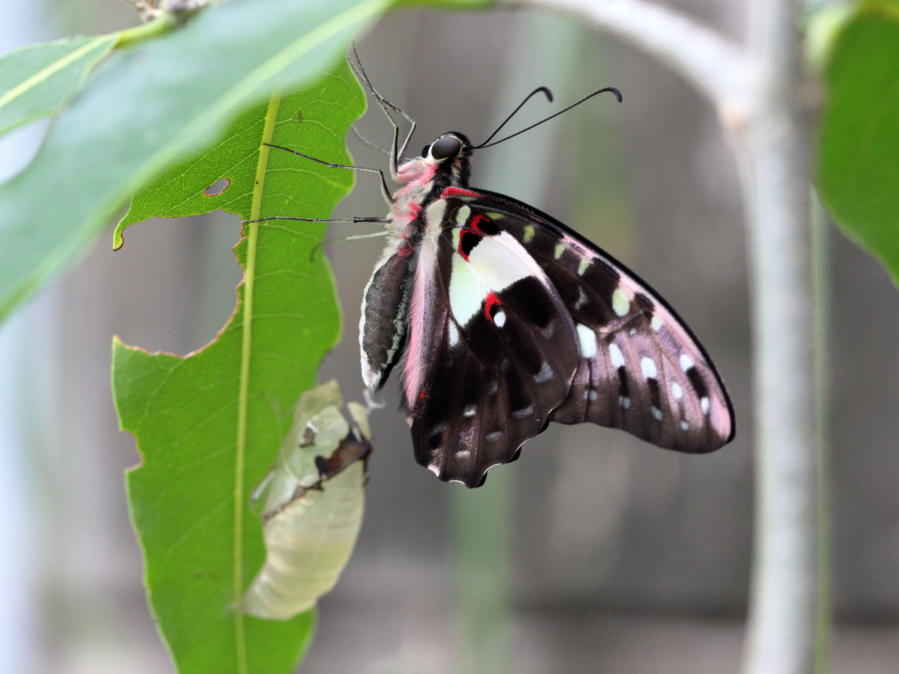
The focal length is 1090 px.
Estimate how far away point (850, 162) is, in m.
0.084
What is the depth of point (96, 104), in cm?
7.3
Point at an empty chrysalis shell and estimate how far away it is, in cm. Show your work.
Pixel: (311, 505)
Edges: (281, 618), (336, 383)
Span in the image = sqrt((336 - 281)**2 + (618 - 383)**2) = 241 px
Physical span ~ 2.6 cm
Depth = focal length * physical span / span in the image = 1090 * 2.6 / 241 = 11.8 cm
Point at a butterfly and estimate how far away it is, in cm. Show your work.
Pixel: (519, 323)
Edges: (310, 157), (717, 448)
Span in the image = sqrt((717 - 310)**2 + (448 - 157)**2) = 500 px
Physical span ~ 5.3 cm
Depth = focal length * physical span / span in the image = 1090 * 5.3 / 500 = 11.6 cm
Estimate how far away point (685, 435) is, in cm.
10.3
